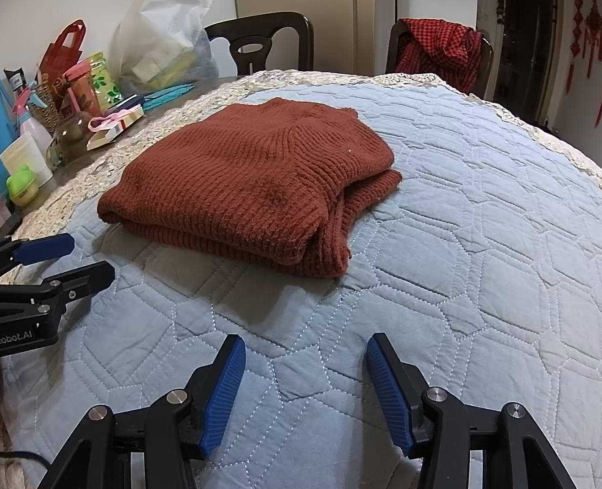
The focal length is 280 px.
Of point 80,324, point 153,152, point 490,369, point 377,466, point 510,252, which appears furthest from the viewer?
point 153,152

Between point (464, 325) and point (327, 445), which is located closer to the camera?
point (327, 445)

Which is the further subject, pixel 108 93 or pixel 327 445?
pixel 108 93

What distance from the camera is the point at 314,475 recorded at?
79 millimetres

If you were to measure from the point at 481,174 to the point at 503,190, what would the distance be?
26 millimetres

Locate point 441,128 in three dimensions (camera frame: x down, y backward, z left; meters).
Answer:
(-0.142, -0.287, -0.165)

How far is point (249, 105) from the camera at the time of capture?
0.931 feet

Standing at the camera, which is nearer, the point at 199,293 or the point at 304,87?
the point at 199,293

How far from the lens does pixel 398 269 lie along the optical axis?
5.80 inches

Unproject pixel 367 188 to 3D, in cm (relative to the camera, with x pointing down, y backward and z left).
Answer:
(-3.6, -17.5, -4.2)

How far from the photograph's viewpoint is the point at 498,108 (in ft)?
1.18

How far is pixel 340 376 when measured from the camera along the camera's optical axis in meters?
0.11

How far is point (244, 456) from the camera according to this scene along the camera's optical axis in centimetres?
8.5

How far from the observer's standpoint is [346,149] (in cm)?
17.1

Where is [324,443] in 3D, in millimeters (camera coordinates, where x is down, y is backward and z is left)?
(76, -88, -9)

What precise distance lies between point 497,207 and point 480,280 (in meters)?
0.09

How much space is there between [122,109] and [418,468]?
0.72 m

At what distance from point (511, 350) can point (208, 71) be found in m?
0.92

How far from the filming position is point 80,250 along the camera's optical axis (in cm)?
18.0

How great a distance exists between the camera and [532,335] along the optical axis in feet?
0.36

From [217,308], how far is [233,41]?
0.90 metres

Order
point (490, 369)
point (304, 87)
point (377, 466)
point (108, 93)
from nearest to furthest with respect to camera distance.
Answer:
point (377, 466), point (490, 369), point (304, 87), point (108, 93)

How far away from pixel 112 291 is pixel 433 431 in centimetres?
18.1
